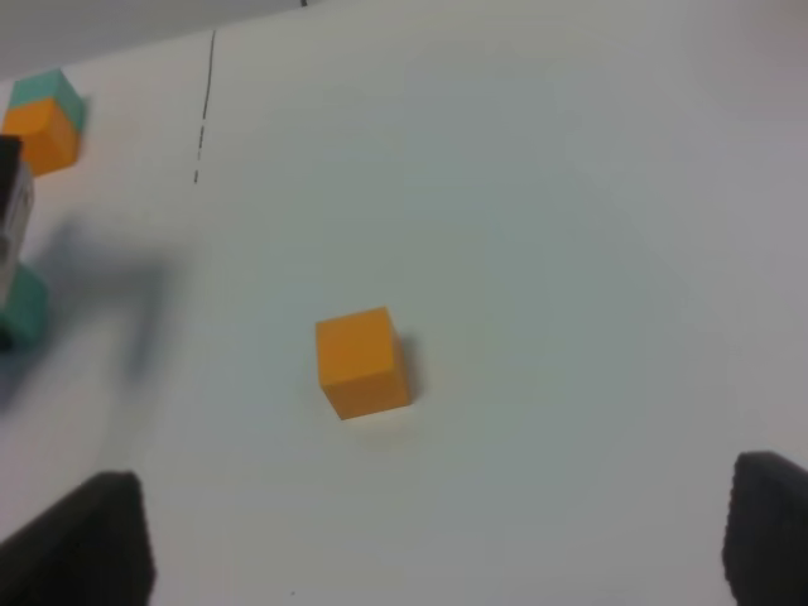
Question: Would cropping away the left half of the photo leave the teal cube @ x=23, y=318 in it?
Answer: no

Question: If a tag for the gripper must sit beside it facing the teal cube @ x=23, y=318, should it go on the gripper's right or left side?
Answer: left

